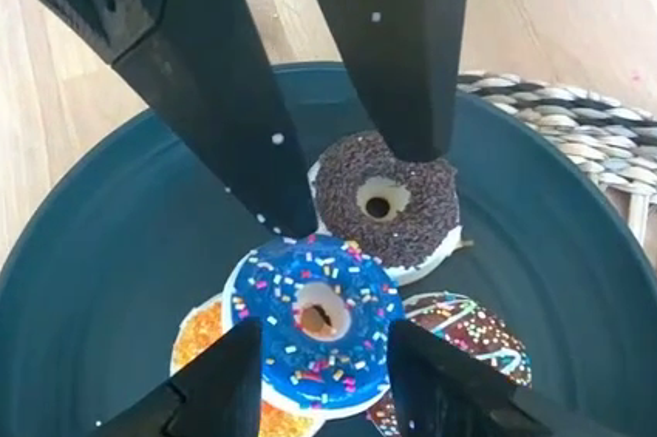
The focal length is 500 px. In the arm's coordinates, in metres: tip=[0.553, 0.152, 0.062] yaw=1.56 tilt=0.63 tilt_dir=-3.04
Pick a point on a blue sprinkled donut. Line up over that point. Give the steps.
Blue sprinkled donut: pixel (306, 283)
Spot straight below the gripper: (331, 352)
Error right in the image ~ -0.006 m
Error up in the image ~ 0.017 m
Image right, in the arm's axes = (cos(yaw), sin(yaw)) = (cos(1.56), sin(1.56)) = (0.011, 1.000)
Image up, in the arm's axes = (-sin(yaw), cos(yaw)) = (-1.000, 0.011)
Move = error right * image right + error up * image up = -0.006 * (0.011, 1.000) + 0.017 * (-1.000, 0.011) = (-0.017, -0.006) m
New position = tip + move = (0.553, 0.152) + (-0.017, -0.006) = (0.536, 0.146) m
Distance to move = sqrt((-0.017)**2 + (-0.006)**2) = 0.018 m
Lined up to begin with (within 0.02 m)? 0.018 < 0.02, so yes
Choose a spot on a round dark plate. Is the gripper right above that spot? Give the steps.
Round dark plate: pixel (138, 235)
Spot straight below the gripper: (331, 352)
Error right in the image ~ -0.061 m
Error up in the image ~ 0.040 m
Image right, in the arm's axes = (cos(yaw), sin(yaw)) = (cos(1.56), sin(1.56)) = (0.011, 1.000)
Image up, in the arm's axes = (-sin(yaw), cos(yaw)) = (-1.000, 0.011)
Move = error right * image right + error up * image up = -0.061 * (0.011, 1.000) + 0.040 * (-1.000, 0.011) = (-0.041, -0.061) m
New position = tip + move = (0.553, 0.152) + (-0.041, -0.061) = (0.512, 0.091) m
Distance to move = sqrt((-0.041)**2 + (-0.061)**2) = 0.073 m
Lined up (within 0.02 m)? 0.073 >= 0.02, so no
